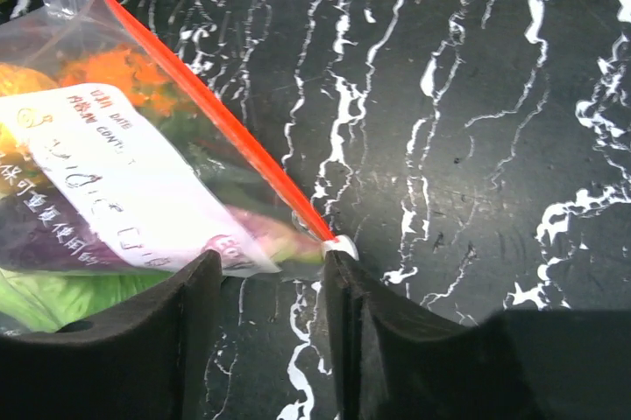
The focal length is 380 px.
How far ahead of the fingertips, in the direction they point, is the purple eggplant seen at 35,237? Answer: 2.0 centimeters.
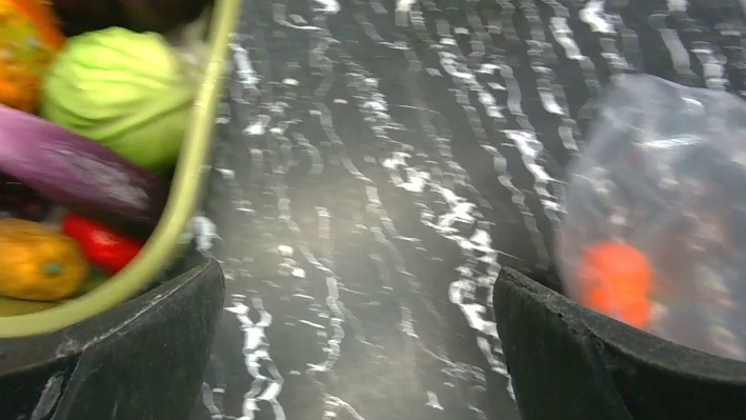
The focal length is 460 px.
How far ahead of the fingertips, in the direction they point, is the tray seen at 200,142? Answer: 8.9 centimeters.
